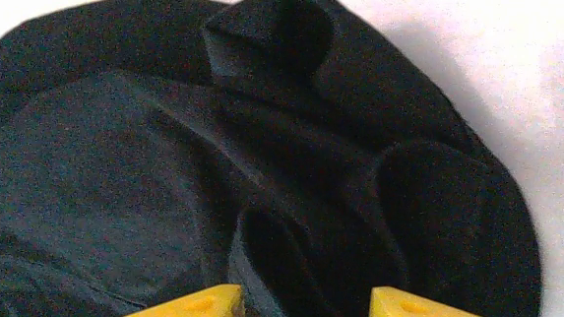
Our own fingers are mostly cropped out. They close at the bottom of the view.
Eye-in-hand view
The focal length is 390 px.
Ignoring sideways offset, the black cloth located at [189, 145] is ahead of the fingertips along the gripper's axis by 7.1 centimetres.
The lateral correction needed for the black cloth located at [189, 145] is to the left.
